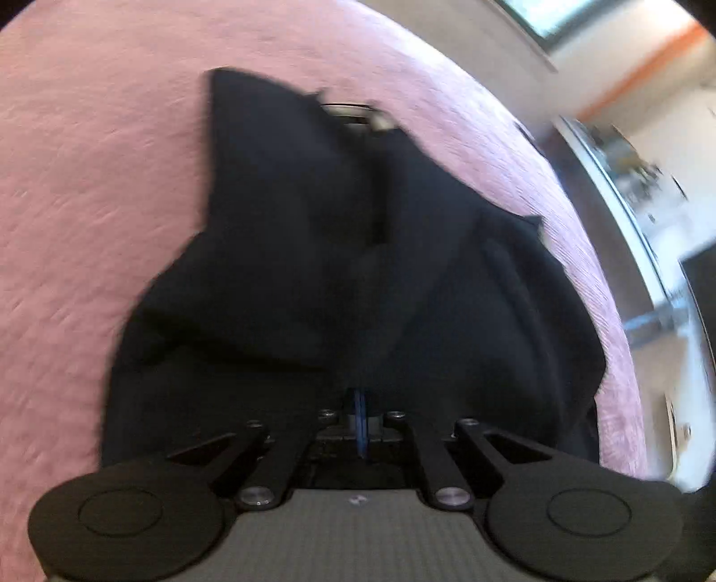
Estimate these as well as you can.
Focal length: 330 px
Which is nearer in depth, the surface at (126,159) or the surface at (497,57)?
the surface at (126,159)
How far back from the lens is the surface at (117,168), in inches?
6.7 inches
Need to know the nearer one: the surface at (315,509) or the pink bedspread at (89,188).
the surface at (315,509)
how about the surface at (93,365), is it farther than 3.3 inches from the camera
yes
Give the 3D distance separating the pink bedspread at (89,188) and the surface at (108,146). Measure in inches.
1.8 inches
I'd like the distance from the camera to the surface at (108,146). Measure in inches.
6.7 inches
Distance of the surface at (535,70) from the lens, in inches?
56.5 inches
